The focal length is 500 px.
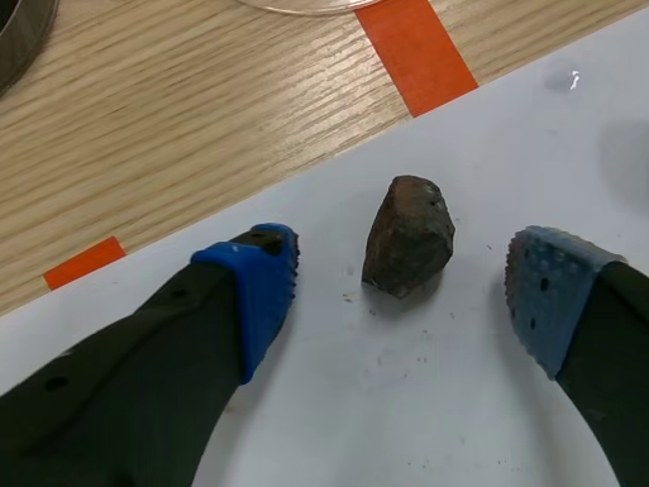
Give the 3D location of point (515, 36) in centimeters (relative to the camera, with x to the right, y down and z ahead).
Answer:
(5.3, -5.7, 13.4)

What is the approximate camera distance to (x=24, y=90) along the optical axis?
13.4 centimetres

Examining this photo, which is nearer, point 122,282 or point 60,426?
point 60,426

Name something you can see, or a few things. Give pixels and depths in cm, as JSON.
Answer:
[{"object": "brown mineral", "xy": [406, 237], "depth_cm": 10.6}, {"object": "white paper", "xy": [444, 437], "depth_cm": 11.8}]

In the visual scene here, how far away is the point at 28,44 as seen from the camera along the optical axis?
0.135 metres

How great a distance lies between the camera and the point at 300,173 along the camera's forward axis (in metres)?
0.128

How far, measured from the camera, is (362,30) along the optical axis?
13.5cm

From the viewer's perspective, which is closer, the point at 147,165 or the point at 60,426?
the point at 60,426

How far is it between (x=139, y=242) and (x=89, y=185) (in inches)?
0.80

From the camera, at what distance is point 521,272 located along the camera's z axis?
118 millimetres

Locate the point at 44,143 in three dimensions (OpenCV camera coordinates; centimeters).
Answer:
(-7.3, -2.6, 13.2)

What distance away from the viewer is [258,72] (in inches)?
5.26

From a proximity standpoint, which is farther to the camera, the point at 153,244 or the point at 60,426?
the point at 153,244

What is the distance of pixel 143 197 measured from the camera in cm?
12.9

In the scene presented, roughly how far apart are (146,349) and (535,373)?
9.1 centimetres

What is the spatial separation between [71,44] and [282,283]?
3.44 inches

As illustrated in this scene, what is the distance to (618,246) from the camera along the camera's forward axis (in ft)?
0.406

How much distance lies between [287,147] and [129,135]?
0.136 ft
